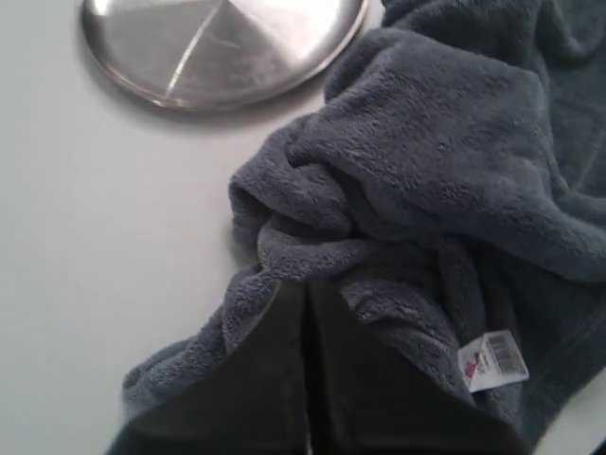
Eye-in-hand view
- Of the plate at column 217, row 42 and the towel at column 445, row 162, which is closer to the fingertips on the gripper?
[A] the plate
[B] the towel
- [B]
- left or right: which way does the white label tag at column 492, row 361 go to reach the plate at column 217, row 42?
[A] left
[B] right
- [A]
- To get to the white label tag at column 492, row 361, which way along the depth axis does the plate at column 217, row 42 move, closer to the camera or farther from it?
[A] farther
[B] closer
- [B]
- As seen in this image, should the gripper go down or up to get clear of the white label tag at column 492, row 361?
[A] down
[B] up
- [B]
